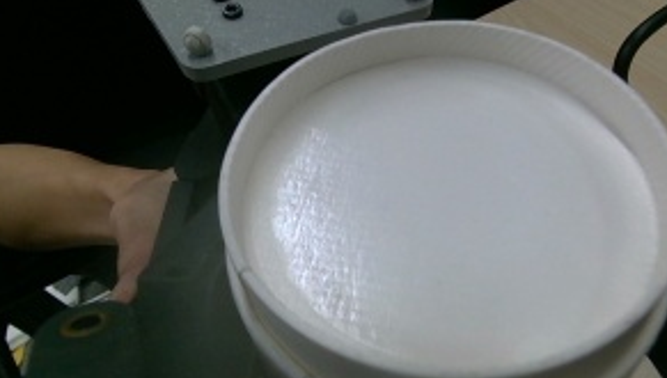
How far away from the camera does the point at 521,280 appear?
6.1 centimetres

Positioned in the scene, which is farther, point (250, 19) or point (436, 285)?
point (250, 19)

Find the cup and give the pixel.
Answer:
(457, 218)

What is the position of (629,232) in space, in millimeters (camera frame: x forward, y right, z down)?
(64, 40, 6)

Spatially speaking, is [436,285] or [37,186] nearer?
[436,285]

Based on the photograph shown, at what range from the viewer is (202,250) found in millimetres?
77

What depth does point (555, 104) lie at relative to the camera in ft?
0.262

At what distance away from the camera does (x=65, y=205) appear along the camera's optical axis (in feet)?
1.090

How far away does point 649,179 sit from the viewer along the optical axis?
68 mm

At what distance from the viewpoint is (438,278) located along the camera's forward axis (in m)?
0.063

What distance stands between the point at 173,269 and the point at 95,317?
0.011 metres

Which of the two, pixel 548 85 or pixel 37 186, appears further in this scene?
pixel 37 186

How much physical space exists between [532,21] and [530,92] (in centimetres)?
42.4

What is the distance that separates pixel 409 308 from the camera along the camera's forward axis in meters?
0.061

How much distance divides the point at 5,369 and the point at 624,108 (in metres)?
1.517

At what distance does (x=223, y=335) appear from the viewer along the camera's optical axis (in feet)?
0.255

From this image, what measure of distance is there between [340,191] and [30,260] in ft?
1.283

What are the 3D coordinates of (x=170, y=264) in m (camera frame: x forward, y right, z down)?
(0.074, -0.023, 0.011)
